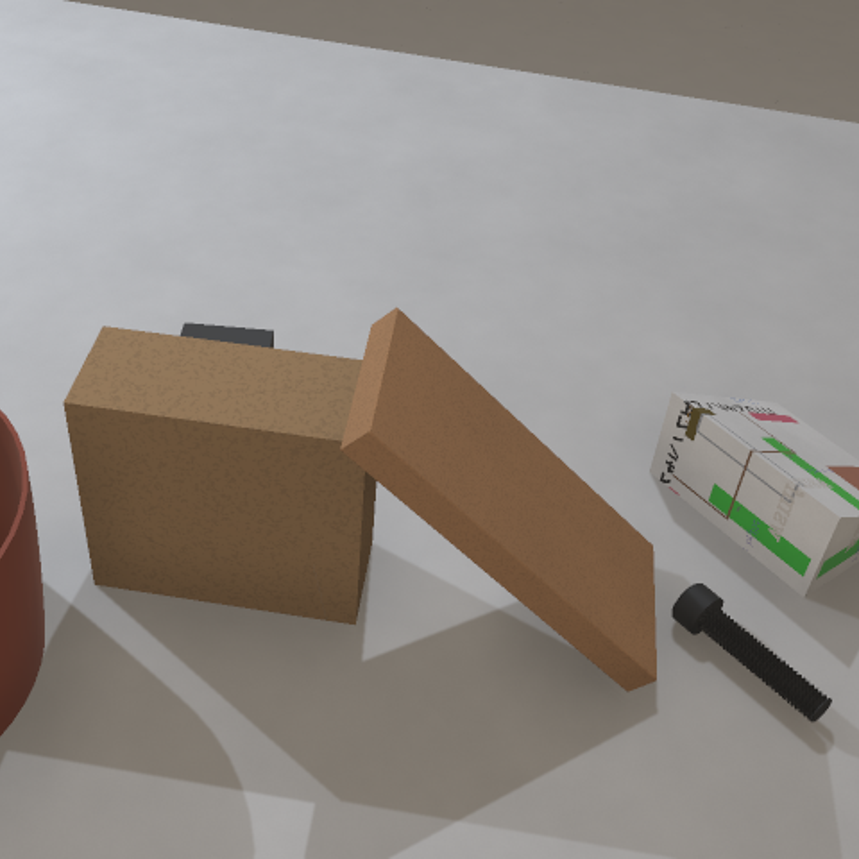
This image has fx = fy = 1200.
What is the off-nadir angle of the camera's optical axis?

48 degrees

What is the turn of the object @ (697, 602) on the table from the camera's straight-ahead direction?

44 degrees

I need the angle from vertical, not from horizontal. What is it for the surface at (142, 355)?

90 degrees

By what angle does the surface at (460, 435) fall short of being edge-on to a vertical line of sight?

47 degrees

